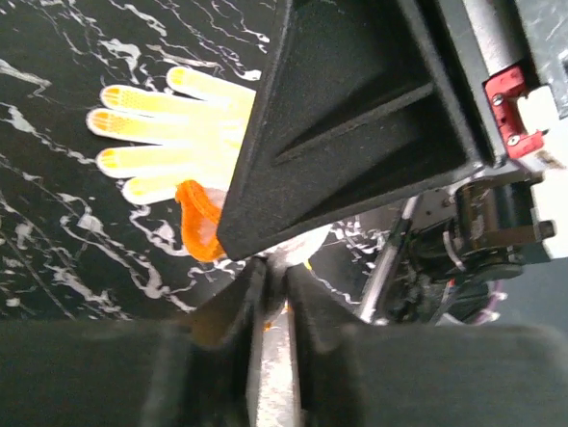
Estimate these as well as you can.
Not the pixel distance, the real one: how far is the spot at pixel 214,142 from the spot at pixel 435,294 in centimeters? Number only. 28.9
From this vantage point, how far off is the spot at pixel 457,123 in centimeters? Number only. 8.9
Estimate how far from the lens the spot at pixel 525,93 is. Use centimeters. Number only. 7.9
